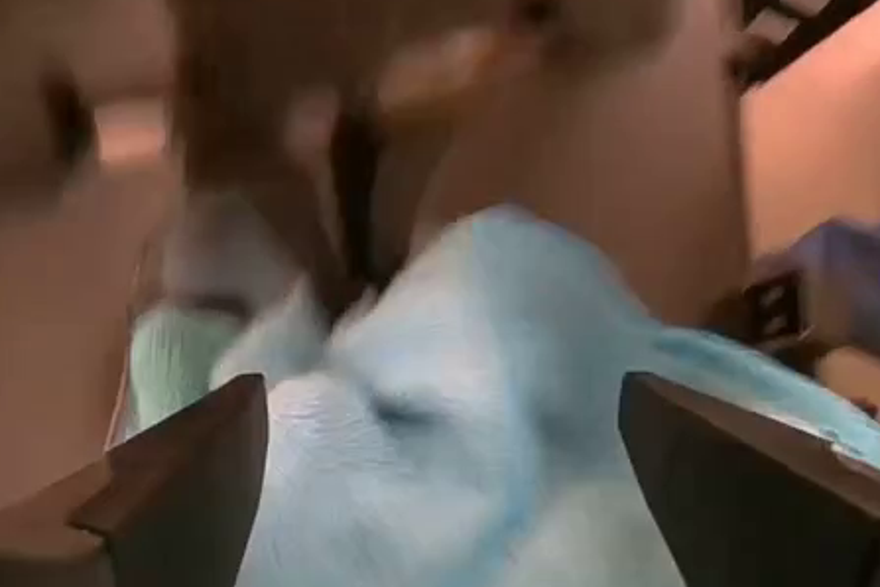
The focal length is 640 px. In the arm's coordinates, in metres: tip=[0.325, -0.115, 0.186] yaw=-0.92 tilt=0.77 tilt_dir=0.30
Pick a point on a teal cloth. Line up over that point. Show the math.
Teal cloth: pixel (436, 471)
Where the gripper would land: (369, 447)
Offset right in the picture ≈ 0.015 m
Offset up in the picture ≈ -0.007 m
Picture right, in the arm's axes = (cos(yaw), sin(yaw)) = (cos(-0.92), sin(-0.92)) = (0.606, -0.796)
Picture up, in the arm's axes = (-sin(yaw), cos(yaw)) = (0.796, 0.606)
Move = offset right × picture right + offset up × picture up = 0.015 × (0.606, -0.796) + (-0.007) × (0.796, 0.606) = (0.004, -0.016) m
Target = tip + move = (0.325, -0.115) + (0.004, -0.016) = (0.329, -0.131) m
Length of the move = √(0.004² + (-0.016)²) = 0.016 m
Lined up to begin with (within 0.02 m)? 0.016 < 0.02, so yes
